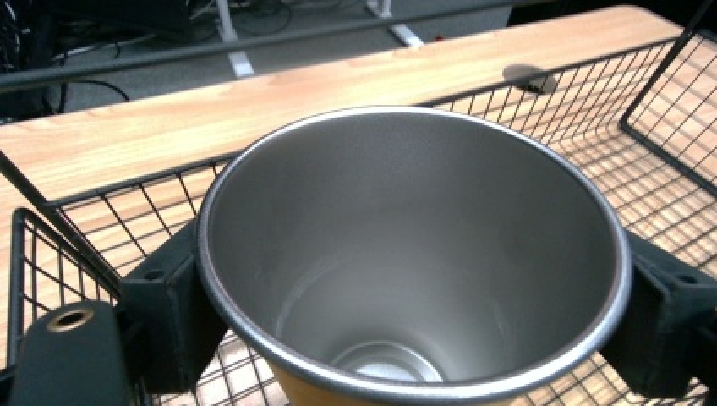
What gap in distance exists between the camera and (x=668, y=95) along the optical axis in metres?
0.33

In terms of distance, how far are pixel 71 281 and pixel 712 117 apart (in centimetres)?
48.0

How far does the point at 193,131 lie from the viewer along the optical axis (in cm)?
26.0

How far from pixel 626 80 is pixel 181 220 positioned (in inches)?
15.79

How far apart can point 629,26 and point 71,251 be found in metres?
0.55

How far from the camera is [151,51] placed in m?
1.48

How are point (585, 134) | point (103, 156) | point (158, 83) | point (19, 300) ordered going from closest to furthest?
point (19, 300), point (103, 156), point (585, 134), point (158, 83)

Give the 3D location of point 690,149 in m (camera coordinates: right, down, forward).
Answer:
(0.259, -0.041, 0.282)

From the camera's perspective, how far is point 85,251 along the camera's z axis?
142mm

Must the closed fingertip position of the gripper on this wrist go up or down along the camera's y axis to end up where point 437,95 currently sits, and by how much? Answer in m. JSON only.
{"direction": "up", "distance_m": 0.096}

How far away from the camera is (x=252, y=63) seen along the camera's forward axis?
141.4 cm

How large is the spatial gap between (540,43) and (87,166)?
416 millimetres

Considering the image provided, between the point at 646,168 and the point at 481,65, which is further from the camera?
the point at 481,65

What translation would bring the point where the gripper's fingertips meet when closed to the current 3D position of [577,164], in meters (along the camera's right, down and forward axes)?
(0.149, -0.034, 0.150)

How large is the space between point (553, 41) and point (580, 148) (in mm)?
169

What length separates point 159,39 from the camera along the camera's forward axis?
1.53 m

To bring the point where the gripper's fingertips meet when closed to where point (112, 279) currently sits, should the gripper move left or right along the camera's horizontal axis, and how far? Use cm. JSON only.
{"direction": "left", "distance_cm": 11.6}

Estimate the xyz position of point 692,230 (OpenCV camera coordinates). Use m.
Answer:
(0.213, 0.018, 0.230)

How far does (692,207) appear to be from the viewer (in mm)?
244

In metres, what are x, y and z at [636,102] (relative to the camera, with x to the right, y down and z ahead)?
(0.217, -0.077, 0.281)

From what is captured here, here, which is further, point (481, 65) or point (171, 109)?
point (481, 65)

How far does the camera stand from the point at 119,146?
24.6 centimetres

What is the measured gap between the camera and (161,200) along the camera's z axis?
0.22m

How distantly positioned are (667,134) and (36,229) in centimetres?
40.1

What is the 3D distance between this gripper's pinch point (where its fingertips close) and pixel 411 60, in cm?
26.7

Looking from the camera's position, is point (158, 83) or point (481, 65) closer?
point (481, 65)

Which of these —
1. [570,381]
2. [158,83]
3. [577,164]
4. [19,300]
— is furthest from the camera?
[158,83]
